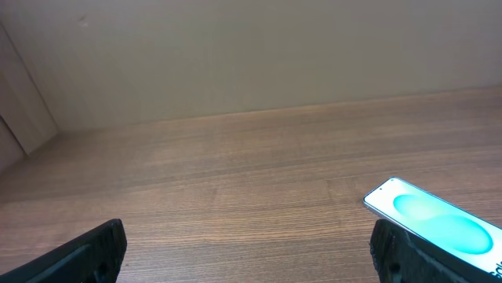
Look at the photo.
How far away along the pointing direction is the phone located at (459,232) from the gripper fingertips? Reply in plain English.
Only counting the approach direction, the phone located at (459,232) is forward of the fingertip plane by 126 mm.
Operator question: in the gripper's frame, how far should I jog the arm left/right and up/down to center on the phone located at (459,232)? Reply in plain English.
The in-plane displacement from the gripper axis to the phone located at (459,232) amounts to 220 mm right and 129 mm down.
